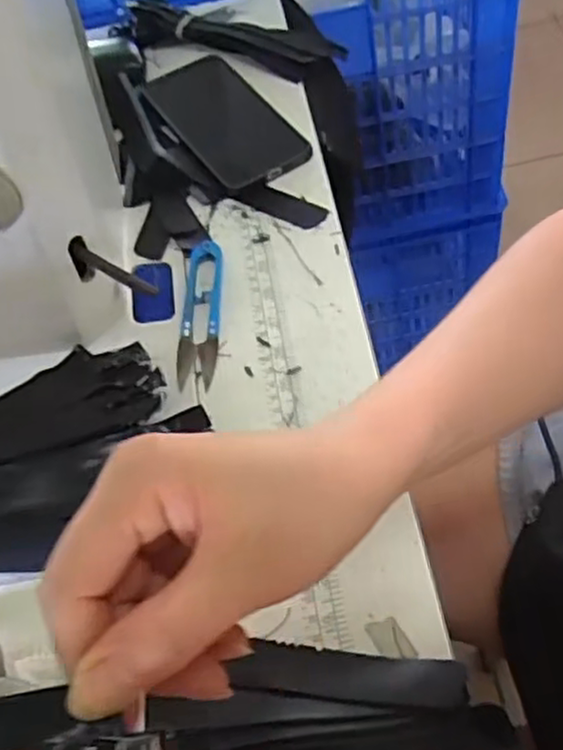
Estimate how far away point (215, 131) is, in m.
0.559
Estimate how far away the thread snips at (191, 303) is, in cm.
46.8
